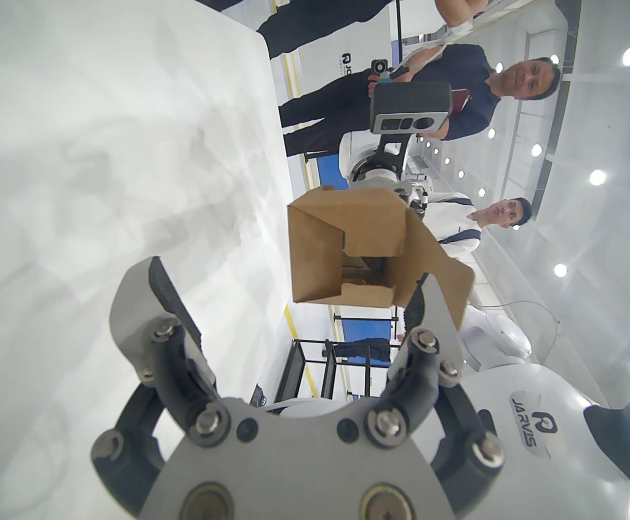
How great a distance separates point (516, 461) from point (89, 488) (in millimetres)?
494

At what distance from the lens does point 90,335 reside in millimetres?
176

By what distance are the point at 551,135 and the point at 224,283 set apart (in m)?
4.838

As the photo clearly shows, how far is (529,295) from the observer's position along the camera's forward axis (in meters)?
3.590

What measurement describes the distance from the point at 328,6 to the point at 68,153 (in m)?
1.422

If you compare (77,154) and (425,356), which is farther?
(77,154)

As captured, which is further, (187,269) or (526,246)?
(526,246)

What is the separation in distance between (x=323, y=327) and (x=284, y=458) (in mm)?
3601

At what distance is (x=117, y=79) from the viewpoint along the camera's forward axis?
195 mm

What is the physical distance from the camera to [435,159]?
5.673 m

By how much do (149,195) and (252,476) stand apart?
260 millimetres

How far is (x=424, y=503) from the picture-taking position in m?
0.044

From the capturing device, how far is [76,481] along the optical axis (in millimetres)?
153

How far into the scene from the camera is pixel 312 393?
9.494ft

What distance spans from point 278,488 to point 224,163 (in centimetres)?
38.9

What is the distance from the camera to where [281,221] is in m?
0.612

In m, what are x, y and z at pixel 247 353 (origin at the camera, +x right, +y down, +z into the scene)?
(-0.099, 0.164, 0.428)

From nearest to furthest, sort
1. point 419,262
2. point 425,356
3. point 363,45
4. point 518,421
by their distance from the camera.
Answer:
point 425,356, point 419,262, point 518,421, point 363,45

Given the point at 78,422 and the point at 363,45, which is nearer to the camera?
the point at 78,422

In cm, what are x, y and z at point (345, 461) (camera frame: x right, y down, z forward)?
(1.0, 4.5, 5.2)

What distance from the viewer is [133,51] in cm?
20.7

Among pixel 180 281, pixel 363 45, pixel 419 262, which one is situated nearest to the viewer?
pixel 419 262

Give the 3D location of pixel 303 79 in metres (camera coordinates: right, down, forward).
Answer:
(0.021, -1.981, 2.459)
